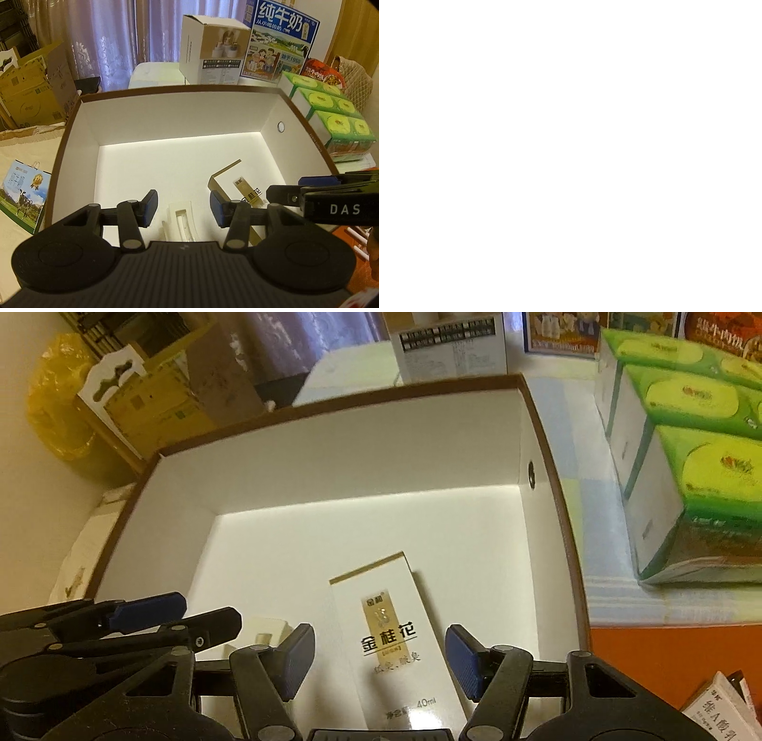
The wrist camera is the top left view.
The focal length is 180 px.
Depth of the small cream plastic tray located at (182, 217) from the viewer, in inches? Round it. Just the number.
9
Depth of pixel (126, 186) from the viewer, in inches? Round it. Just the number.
11
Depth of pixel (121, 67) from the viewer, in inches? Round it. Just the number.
53
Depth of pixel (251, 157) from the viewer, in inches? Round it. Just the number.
13
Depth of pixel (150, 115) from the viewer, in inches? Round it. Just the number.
11
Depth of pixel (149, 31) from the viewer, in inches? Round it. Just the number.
42
